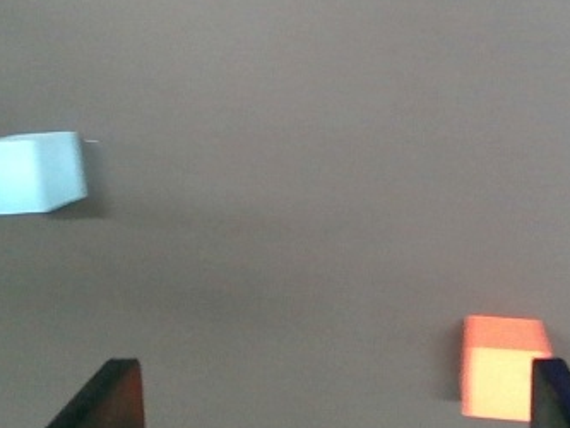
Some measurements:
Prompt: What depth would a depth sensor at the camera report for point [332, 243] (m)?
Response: 0.603m

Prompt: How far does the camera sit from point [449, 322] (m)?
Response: 0.598m

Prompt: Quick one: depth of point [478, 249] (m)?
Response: 0.574m

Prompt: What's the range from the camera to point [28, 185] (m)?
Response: 0.587m

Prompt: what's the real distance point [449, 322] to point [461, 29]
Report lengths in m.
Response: 0.261m

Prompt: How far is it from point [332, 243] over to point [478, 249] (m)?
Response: 0.130m

